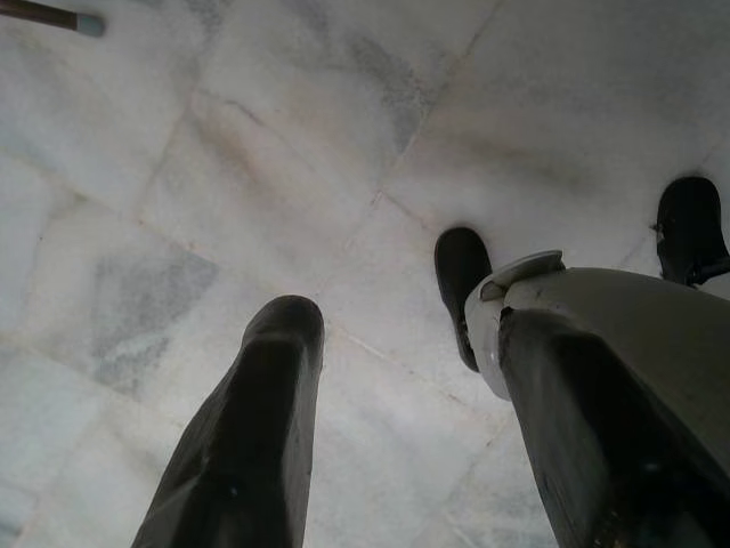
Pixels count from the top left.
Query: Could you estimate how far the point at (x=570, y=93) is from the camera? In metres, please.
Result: Approximately 0.586 m.
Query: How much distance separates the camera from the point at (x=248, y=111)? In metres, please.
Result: Approximately 0.625 m.
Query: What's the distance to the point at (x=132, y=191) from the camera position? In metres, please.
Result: Approximately 0.658 m.
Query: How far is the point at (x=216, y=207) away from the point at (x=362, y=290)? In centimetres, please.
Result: Approximately 23.5 cm.
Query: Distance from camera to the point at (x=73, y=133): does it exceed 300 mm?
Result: Yes.
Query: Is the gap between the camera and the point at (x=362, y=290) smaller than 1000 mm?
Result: Yes.
